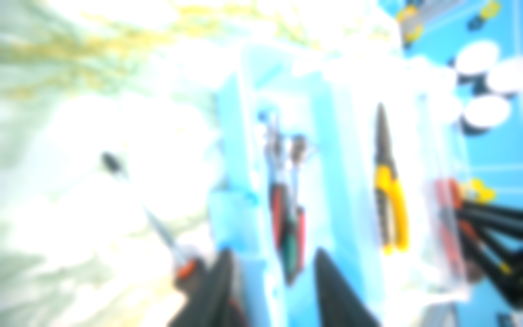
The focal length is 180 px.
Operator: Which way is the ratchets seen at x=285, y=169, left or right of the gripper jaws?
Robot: right
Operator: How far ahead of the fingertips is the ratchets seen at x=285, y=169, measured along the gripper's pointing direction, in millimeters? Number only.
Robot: 115
